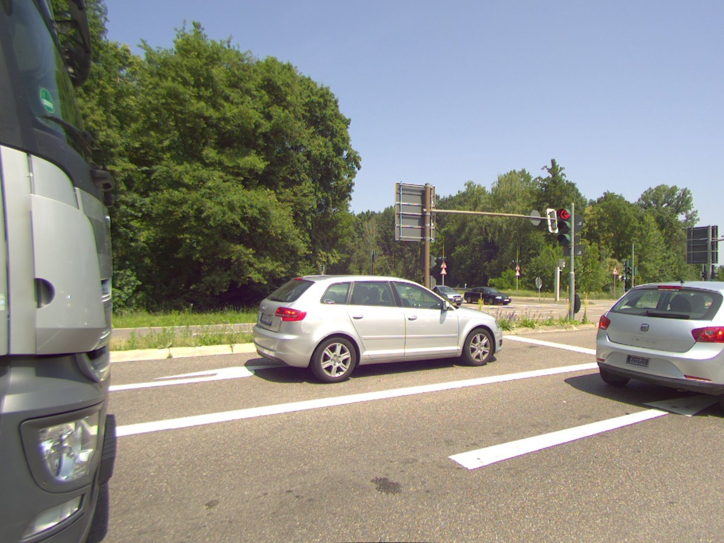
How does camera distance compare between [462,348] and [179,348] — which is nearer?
[462,348]

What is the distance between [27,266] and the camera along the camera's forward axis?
1638mm

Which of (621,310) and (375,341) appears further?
(375,341)

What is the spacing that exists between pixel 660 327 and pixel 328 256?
2981 centimetres

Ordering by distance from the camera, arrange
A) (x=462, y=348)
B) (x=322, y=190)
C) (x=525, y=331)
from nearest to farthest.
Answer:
(x=462, y=348) < (x=525, y=331) < (x=322, y=190)

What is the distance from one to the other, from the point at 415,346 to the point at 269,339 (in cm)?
211

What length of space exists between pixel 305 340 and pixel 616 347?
3910 millimetres

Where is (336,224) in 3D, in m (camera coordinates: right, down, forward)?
(-2.01, -3.65, 36.28)

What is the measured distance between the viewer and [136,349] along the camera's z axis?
748 centimetres

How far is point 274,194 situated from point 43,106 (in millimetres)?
25201

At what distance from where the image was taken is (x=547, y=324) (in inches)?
473

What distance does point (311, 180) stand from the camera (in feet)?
91.9

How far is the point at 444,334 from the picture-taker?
6900 mm

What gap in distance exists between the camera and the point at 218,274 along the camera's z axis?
72.8 ft

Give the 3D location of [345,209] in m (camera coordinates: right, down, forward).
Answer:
(-1.43, -5.25, 39.53)

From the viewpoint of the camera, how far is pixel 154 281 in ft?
79.1

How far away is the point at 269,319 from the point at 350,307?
1099 millimetres

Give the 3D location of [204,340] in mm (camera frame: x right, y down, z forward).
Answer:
(-2799, 1183, 8138)

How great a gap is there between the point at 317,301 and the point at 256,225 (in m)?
17.3

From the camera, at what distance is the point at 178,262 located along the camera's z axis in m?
29.1

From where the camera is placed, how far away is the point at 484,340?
24.1 ft

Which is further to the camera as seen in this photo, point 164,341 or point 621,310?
point 164,341

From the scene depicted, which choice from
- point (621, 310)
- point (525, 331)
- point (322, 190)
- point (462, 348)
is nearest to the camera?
point (621, 310)
